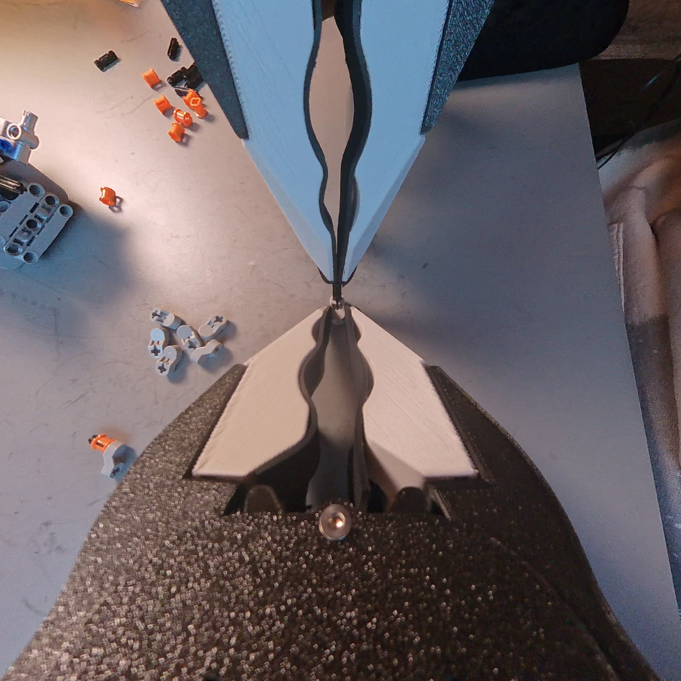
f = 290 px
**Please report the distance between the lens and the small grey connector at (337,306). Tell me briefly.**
15.2 cm.

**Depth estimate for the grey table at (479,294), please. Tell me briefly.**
Maybe 15.6 cm.

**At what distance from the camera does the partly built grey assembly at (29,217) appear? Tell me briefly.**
Looks like 15.2 cm.

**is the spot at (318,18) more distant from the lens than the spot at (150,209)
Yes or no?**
No

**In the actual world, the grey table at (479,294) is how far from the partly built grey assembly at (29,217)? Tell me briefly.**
Best guess: 24.4 cm.

